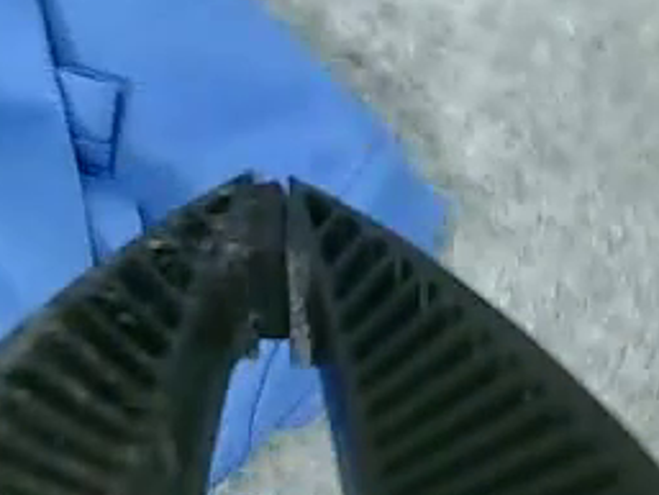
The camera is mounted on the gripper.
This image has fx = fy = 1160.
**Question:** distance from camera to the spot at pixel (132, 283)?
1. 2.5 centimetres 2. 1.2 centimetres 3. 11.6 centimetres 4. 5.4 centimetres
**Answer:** 3

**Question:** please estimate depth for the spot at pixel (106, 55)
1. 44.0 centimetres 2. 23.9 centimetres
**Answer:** 2

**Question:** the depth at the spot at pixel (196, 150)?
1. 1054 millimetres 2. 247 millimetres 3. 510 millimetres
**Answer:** 2

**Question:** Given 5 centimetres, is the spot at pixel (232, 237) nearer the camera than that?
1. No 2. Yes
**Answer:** 1

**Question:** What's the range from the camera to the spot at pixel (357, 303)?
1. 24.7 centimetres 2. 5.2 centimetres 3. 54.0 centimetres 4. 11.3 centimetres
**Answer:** 4

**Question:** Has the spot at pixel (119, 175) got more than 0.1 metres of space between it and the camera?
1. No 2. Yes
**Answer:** 2

